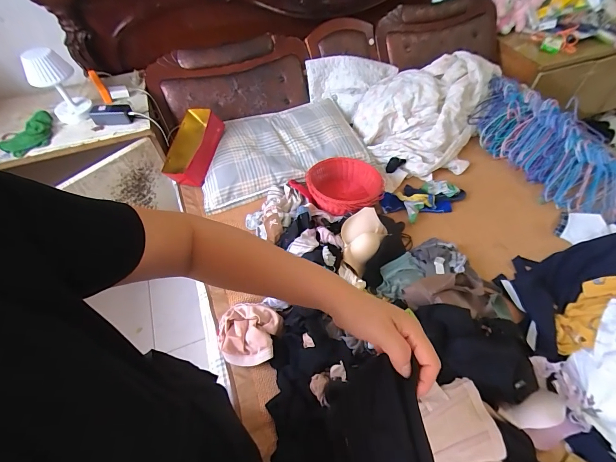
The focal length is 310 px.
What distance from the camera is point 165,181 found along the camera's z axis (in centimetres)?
124.1

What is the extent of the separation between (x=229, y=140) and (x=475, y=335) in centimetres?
105.1

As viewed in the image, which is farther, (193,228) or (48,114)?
(48,114)

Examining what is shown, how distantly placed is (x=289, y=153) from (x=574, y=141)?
3.524ft

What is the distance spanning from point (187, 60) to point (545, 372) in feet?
5.223

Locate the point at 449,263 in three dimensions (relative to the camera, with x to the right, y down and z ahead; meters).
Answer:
(0.442, 0.101, 0.982)

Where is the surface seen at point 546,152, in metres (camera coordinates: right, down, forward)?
(0.927, -0.304, 1.222)

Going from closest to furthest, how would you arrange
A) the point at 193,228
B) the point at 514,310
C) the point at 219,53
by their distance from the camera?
the point at 193,228, the point at 514,310, the point at 219,53

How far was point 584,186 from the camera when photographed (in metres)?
1.172

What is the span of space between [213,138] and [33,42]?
0.705 meters

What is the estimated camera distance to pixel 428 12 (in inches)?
61.03

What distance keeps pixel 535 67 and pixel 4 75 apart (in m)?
2.269

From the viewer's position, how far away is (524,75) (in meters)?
1.584

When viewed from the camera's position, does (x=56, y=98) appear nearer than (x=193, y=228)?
No

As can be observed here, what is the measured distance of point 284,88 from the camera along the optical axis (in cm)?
139.7

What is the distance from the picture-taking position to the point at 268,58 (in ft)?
4.495

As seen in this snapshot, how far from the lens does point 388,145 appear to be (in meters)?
1.281

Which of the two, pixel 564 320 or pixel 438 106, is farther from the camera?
pixel 438 106

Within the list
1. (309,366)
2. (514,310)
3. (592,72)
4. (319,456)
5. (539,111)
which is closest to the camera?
(319,456)

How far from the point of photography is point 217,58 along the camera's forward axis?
1.341 meters

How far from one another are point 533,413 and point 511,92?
48.91 inches

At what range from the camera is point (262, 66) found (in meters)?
1.366

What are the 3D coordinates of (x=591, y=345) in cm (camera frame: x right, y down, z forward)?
(72.3, 29.1, 80.2)
